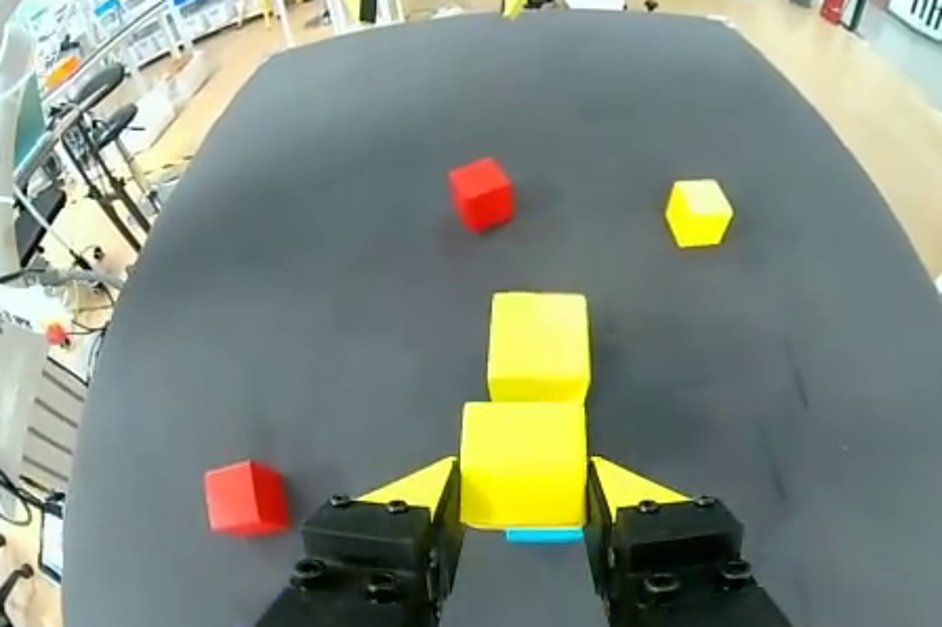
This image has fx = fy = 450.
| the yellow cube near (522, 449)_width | 3cm |
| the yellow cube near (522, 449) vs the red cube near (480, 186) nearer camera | The yellow cube |
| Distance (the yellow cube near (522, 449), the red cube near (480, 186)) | 20cm |
